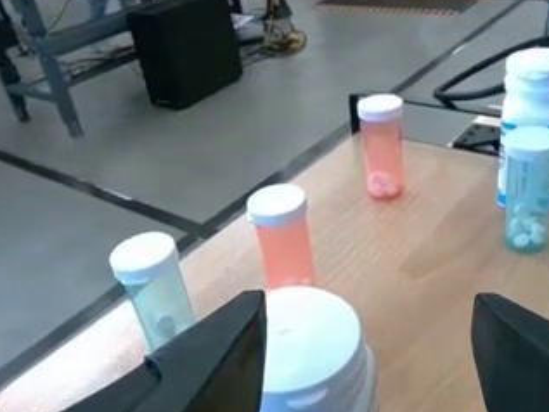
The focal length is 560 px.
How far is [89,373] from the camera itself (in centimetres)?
26.8

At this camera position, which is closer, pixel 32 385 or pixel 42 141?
pixel 32 385

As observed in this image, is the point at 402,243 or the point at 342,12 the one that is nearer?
the point at 402,243

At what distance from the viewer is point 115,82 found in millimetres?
3856

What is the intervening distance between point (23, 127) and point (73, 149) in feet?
1.910

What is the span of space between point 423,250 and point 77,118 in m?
3.203

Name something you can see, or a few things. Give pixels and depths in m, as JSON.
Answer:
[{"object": "large white-capped white bottle", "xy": [312, 383], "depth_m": 0.131}]

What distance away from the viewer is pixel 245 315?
0.303 feet

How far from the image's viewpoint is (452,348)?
0.770ft

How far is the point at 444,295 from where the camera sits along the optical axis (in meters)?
0.264

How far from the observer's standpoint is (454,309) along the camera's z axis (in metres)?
0.255

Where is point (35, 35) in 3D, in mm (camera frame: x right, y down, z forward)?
(-1210, -869, 3007)

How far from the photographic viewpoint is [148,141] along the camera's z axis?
298.6 cm

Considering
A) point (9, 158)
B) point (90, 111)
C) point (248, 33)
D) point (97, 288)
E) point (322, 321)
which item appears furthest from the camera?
point (248, 33)

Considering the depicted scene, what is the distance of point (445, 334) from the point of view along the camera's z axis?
0.242 m

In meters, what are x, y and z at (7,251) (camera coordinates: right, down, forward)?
(-1.034, 0.182, 2.287)

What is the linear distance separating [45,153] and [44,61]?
0.479 metres

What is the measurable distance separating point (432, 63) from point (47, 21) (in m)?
2.224
